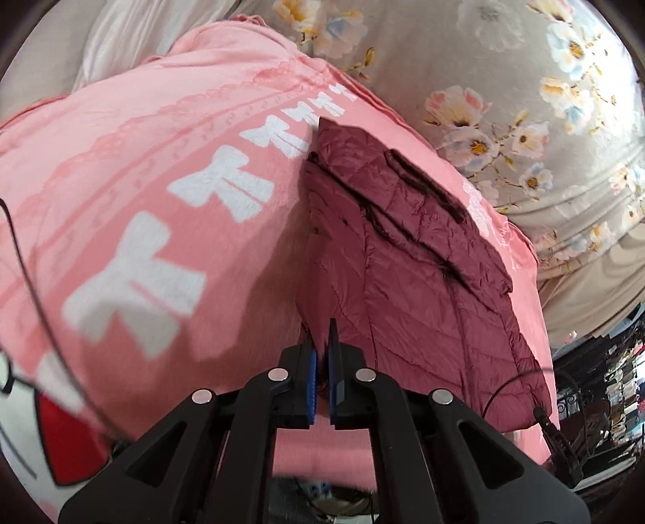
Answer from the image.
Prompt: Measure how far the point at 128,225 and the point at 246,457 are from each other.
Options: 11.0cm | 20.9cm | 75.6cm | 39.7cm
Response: 20.9cm

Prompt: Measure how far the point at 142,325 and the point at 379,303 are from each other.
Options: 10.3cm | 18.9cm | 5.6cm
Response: 18.9cm

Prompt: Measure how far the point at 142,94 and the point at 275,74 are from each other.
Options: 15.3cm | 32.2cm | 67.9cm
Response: 32.2cm

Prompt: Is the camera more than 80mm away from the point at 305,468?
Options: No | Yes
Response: Yes

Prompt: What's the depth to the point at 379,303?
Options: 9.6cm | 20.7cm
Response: 20.7cm

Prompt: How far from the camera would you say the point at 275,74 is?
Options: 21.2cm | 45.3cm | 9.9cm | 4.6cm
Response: 45.3cm

